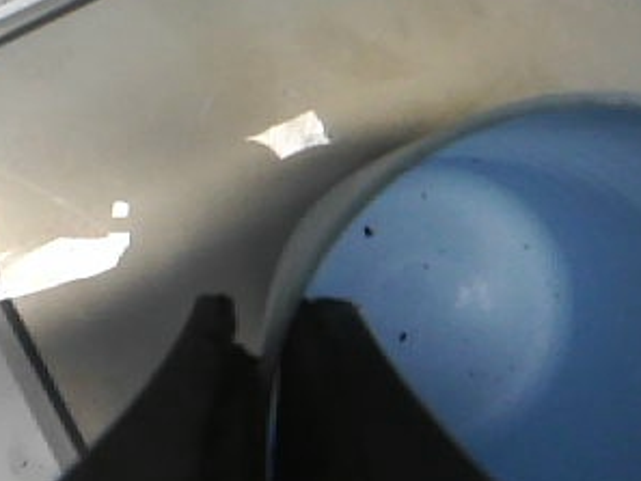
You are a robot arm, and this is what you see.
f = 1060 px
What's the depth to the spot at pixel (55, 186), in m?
0.19 m.
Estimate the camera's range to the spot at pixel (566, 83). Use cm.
20 cm.
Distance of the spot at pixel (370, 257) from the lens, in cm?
19 cm.
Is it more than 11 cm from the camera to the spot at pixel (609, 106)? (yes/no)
Yes.
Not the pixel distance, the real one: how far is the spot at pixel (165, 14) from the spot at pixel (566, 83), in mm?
76 mm.
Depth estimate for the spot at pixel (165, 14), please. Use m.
0.19 m.
